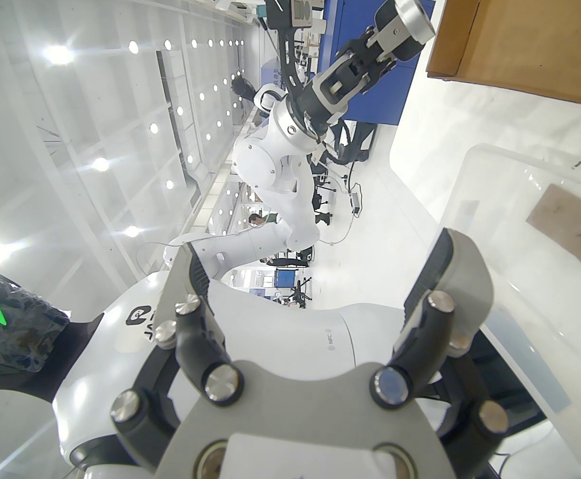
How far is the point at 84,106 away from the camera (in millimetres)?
2885

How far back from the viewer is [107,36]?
2.989m

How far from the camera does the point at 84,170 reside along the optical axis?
3.003m

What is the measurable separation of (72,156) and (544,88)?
158.31 inches

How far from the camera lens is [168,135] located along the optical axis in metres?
4.285

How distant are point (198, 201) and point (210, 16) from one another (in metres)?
4.298

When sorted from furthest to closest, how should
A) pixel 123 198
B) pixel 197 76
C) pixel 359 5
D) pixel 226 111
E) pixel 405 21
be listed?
pixel 226 111
pixel 197 76
pixel 123 198
pixel 359 5
pixel 405 21

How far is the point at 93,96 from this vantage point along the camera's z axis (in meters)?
2.961

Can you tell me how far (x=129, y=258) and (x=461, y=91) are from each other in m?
4.477

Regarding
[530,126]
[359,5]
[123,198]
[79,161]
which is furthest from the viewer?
[123,198]

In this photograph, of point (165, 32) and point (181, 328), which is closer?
point (181, 328)

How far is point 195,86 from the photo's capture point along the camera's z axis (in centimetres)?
469.8

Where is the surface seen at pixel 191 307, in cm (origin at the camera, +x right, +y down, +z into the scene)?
(-3.5, 2.4, 8.4)

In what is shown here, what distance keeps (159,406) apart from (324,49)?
61.00 inches

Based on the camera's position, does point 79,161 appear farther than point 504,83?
Yes

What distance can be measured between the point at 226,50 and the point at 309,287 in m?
6.290

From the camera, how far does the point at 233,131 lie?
19.235 feet

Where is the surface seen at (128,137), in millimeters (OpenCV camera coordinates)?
(-2477, -1605, 3515)

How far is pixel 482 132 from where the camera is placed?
318 mm

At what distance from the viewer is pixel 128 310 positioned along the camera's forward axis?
404 mm

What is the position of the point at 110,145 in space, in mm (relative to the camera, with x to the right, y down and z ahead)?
(-2527, -1365, 3280)

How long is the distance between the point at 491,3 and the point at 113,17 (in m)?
4.725

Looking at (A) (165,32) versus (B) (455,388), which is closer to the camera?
(B) (455,388)
